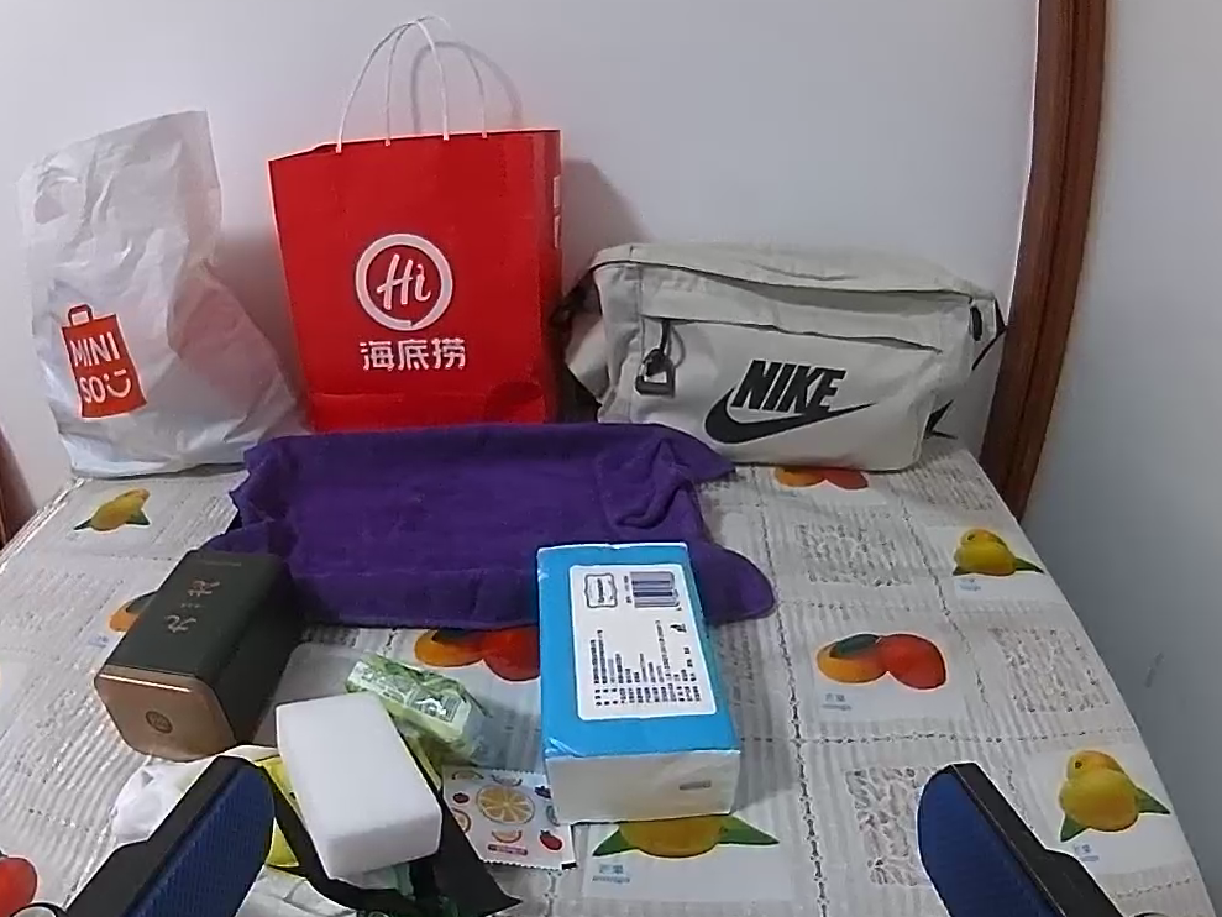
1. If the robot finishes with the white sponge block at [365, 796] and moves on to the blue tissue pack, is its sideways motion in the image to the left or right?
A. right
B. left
A.
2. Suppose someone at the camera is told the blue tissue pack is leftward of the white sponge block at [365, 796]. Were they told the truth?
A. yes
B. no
B.
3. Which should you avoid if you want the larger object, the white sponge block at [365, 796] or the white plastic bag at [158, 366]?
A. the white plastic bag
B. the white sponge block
B.
